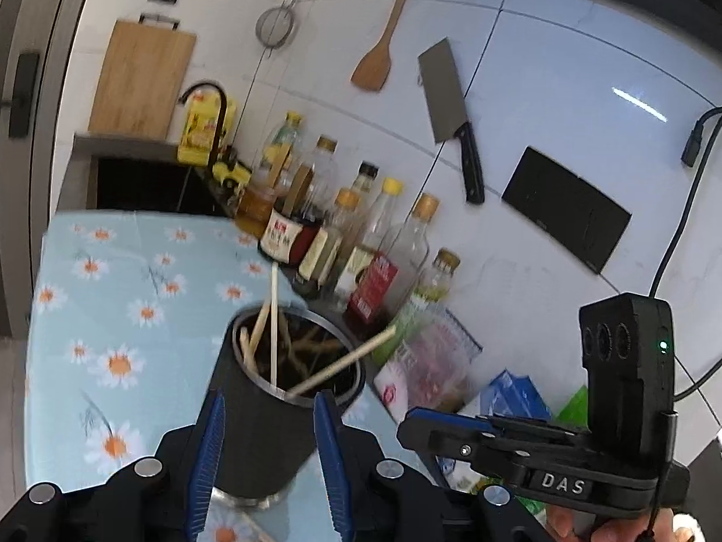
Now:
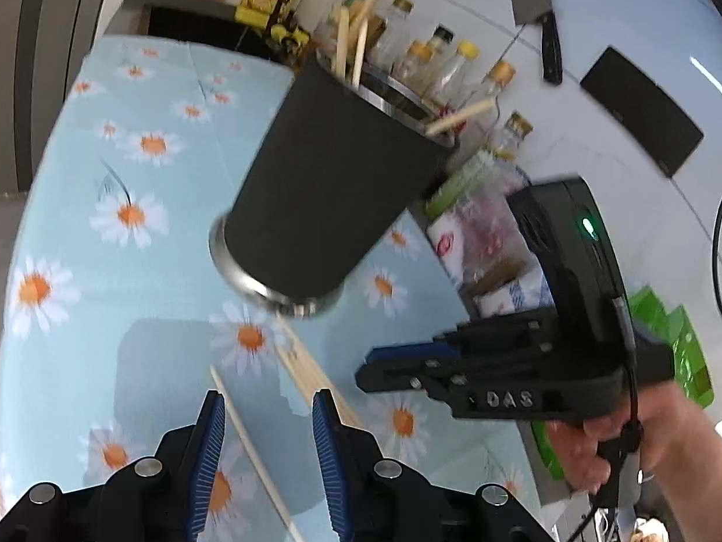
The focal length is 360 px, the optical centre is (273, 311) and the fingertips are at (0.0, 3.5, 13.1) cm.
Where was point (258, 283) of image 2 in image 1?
[225, 493]
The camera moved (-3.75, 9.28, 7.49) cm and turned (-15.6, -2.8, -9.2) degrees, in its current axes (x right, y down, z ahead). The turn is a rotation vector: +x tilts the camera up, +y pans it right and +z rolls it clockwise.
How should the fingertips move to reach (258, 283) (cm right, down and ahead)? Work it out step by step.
Match in image 1: (225, 493)
Lens distortion: too large to triangulate
Estimated depth ~ 25.6 cm
Right of the camera = (x - centre x) * depth / focal length = (258 - 273) * 25.6 / 360 = -1.1 cm
Down from the camera = (y - centre y) * depth / focal length = (283 - 311) * 25.6 / 360 = -2.0 cm
From the fingertips = (right, down, depth) - fingertips = (-1.1, -2.0, 25.6) - (0.0, 3.5, 13.1) = (-1.1, -5.5, 12.5) cm
Between the fingers? no
